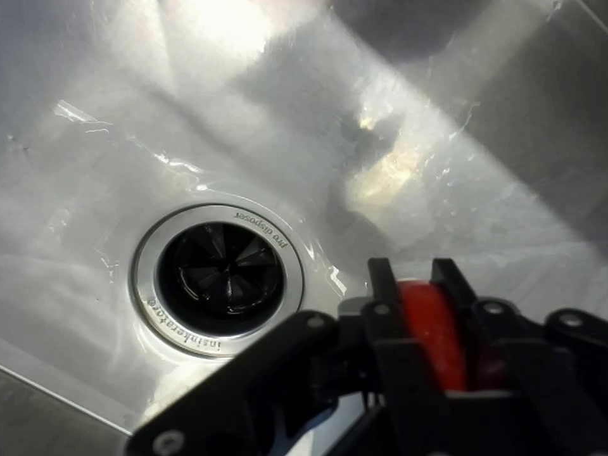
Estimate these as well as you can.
**Question:** Point (320, 69) from point (277, 116), distance?
(a) 3.9 cm
(b) 2.6 cm
**Answer:** a

**Question:** Camera-to-point (478, 127) range?
(a) 6.0 cm
(b) 13.2 cm
(c) 29.0 cm
(d) 2.8 cm
**Answer:** c

**Question:** Would point (47, 193) be more than 20 cm from the camera in this shot?
(a) No
(b) Yes
**Answer:** b

**Question:** What depth would a depth sensor at the camera report for point (320, 69)?
(a) 106.3 cm
(b) 28.0 cm
(c) 54.6 cm
(d) 14.4 cm
**Answer:** b

**Question:** What's the depth to point (259, 23)?
(a) 27.3 cm
(b) 44.9 cm
**Answer:** a

